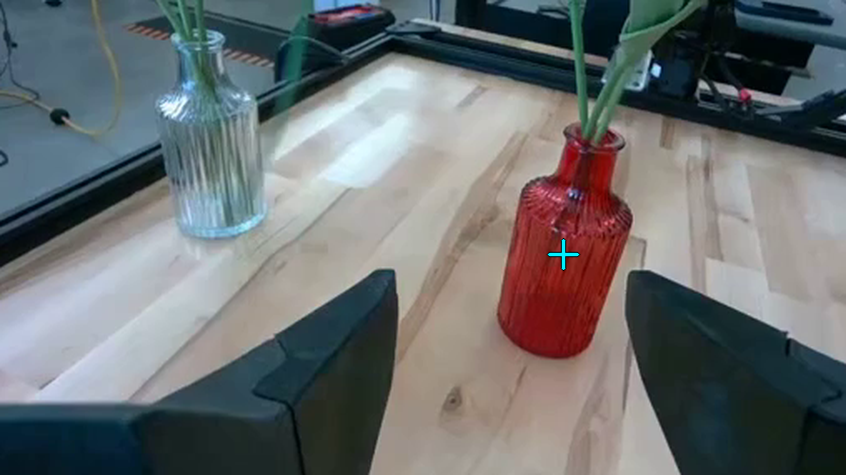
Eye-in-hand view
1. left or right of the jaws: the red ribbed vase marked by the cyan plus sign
right
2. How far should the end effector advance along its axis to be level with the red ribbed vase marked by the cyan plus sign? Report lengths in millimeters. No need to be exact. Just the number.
145
